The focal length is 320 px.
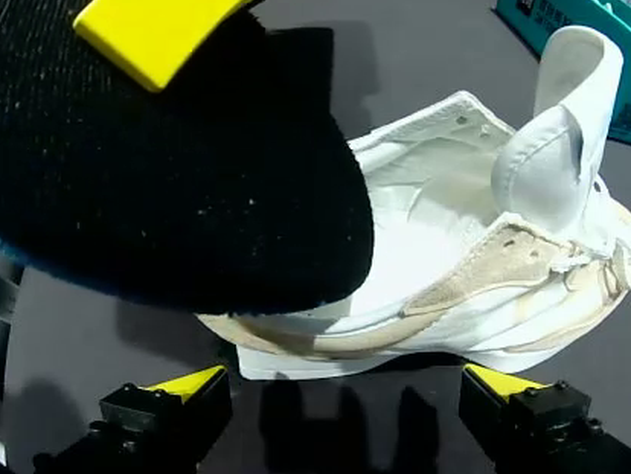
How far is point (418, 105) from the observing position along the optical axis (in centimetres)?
27.9

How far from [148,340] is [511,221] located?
0.214 meters

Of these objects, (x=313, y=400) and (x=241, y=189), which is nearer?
(x=241, y=189)

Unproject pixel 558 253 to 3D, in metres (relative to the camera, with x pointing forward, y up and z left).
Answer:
(0.092, -0.005, -0.087)

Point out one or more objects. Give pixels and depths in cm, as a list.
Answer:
- shoe [461,273]: 8.8 cm

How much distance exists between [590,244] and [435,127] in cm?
8.1

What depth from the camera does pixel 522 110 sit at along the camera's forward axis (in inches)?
10.79

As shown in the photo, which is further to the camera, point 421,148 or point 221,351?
point 221,351

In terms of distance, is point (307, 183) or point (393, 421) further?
point (393, 421)

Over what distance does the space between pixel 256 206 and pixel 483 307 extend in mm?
85

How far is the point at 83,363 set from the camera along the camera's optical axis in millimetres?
183

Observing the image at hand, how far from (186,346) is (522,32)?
603 mm

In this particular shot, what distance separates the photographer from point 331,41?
0.354m

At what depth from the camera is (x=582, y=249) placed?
0.094 meters

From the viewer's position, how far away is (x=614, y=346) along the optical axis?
0.150 meters

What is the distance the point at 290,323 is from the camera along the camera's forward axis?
0.105m

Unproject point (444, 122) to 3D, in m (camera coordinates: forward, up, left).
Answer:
(0.116, 0.046, -0.050)

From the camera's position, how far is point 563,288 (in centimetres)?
11.8
